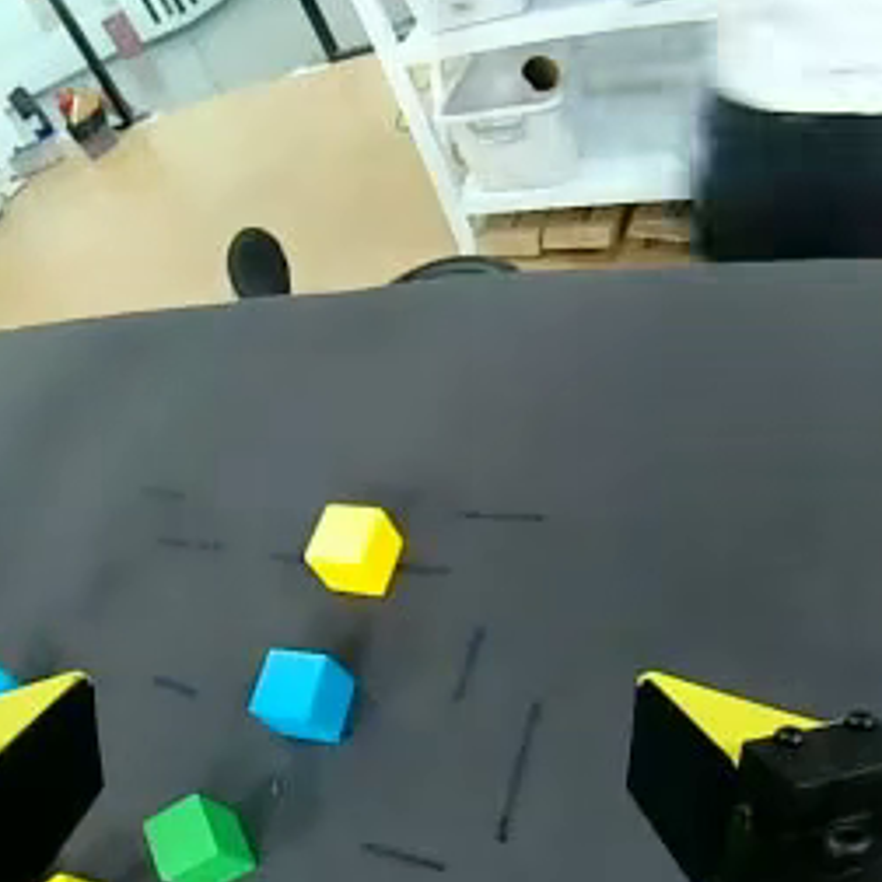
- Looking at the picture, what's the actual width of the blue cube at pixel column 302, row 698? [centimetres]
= 3.9
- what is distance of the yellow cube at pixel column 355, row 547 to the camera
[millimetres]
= 327
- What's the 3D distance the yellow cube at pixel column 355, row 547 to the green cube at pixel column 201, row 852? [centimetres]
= 14.9
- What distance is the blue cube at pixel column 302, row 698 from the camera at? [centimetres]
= 28.1
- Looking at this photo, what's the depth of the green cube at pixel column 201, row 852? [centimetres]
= 24.8
